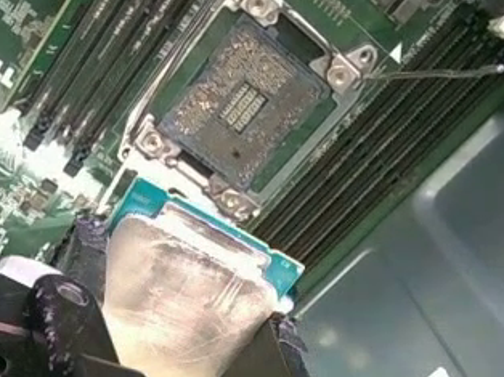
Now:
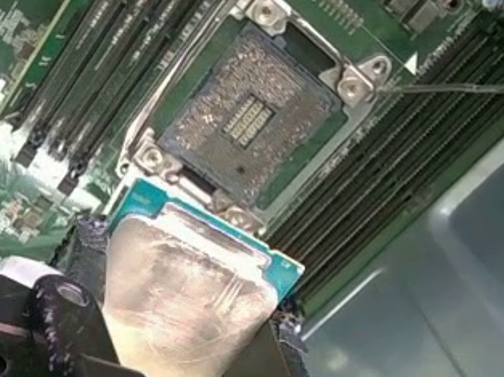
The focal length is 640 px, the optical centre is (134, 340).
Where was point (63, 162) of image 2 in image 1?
[68, 147]
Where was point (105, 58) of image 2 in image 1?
[107, 48]
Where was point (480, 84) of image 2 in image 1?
[461, 71]
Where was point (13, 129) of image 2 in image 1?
[21, 114]
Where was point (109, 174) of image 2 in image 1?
[112, 158]
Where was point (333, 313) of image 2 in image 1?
[324, 292]
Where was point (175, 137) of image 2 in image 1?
[174, 122]
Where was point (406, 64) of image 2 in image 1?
[391, 54]
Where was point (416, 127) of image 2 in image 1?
[401, 113]
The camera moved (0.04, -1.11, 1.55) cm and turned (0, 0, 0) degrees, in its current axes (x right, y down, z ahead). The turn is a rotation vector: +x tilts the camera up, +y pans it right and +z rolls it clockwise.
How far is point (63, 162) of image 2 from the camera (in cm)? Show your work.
Same point in image 1: (68, 147)
Lens distortion: small
With the camera's turn undone = (68, 147) rotated by (0, 0, 0) degrees = (68, 147)
Shift in y = 147 - 162 = -15 px
Pixels from centre = 147 - 340 = -193 px
Depth = (focal length × move down - pixels from centre × move ahead) / shift = (640 × (-1.11) - (-193) × 1.55) / (-15) = (-710.4 - (-299.15)) / (-15) = -411.25 / (-15) = 27.4 cm
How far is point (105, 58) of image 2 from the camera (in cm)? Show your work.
Same point in image 1: (107, 48)
Lens distortion: small
With the camera's turn undone = (107, 48) rotated by (0, 0, 0) degrees = (107, 48)
Shift in y = 48 - 58 = -10 px
Pixels from centre = 48 - 340 = -292 px
Depth = (focal length × move down - pixels from centre × move ahead) / shift = (640 × (-1.11) - (-292) × 1.55) / (-10) = (-710.4 - (-452.6)) / (-10) = -257.8 / (-10) = 25.8 cm
